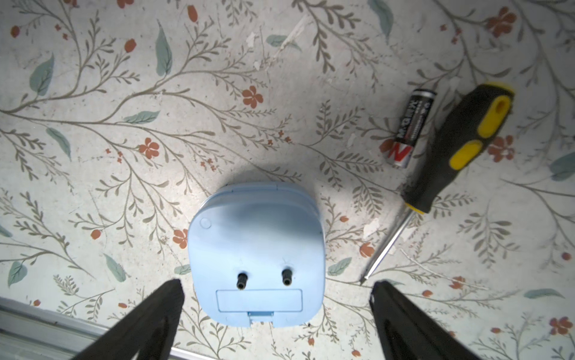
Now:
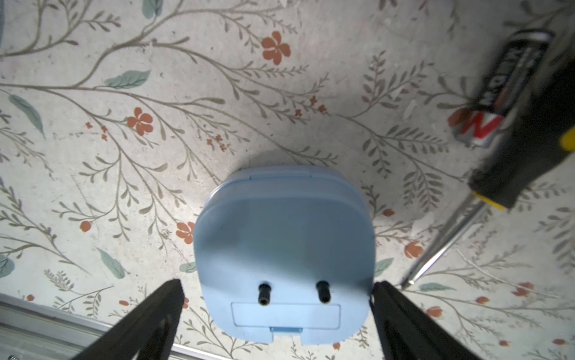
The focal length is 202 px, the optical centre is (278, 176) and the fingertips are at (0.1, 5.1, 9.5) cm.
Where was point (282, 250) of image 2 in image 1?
[255, 245]
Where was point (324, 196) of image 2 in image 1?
[283, 203]
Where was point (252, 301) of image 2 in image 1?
[233, 288]
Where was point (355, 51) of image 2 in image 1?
[308, 100]
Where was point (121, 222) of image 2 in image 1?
[127, 230]
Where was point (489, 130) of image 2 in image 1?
[403, 156]
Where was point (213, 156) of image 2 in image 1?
[205, 175]
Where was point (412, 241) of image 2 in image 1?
[364, 243]
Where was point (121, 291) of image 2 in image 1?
[121, 294]
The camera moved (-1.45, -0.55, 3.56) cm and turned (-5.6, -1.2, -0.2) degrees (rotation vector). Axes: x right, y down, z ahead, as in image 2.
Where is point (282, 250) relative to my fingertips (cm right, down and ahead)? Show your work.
Same point in image 1: (255, 245)
Lens distortion: small
With the camera's turn undone = (255, 245) rotated by (5.6, 1.2, 0.2) degrees = (260, 223)
Parallax in y = 223 − 250 = -27 px
Pixels from centre = 223 − 176 = 47 px
Depth = (focal length × move down − pixels from centre × move ahead) ÷ parallax = (202 × (-0.55) − 47 × 3.56) ÷ (-27) = (-111.1 − 167.32) ÷ (-27) = -278.42 ÷ (-27) = 10.3 cm
Right of the camera ≈ 0.2 cm
Down from the camera ≈ 3.5 cm
Offset = (right, down, depth) − fingertips = (0.2, 3.5, 10.3) − (0.1, 5.1, 9.5) = (0.1, -1.6, 0.8) cm
Between the fingers? maybe
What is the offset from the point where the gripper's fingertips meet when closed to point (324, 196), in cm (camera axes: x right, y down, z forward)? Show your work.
Same point in image 1: (283, 203)
Lens distortion: small
With the camera's turn undone = (283, 203) rotated by (5.6, 1.2, 0.2) degrees = (287, 183)
Parallax in x = 287 − 324 = -37 px
Pixels from centre = 287 − 278 = 9 px
Depth = (focal length × move right − pixels from centre × move ahead) ÷ parallax = (202 × (-1.45) − 9 × 3.56) ÷ (-37) = (-292.9 − 32.04) ÷ (-37) = -324.94 ÷ (-37) = 8.8 cm
Right of the camera = (x − centre x) × depth ÷ focal length = (324 − 278) × 8.8 ÷ 202 = 2.0 cm
Down from the camera = (y − centre y) × depth ÷ focal length = (196 − 176) × 8.8 ÷ 202 = 0.9 cm
Offset = (right, down, depth) − fingertips = (2.0, 0.9, 8.8) − (0.1, 5.1, 9.5) = (1.9, -4.2, -0.7) cm
Between the fingers? no
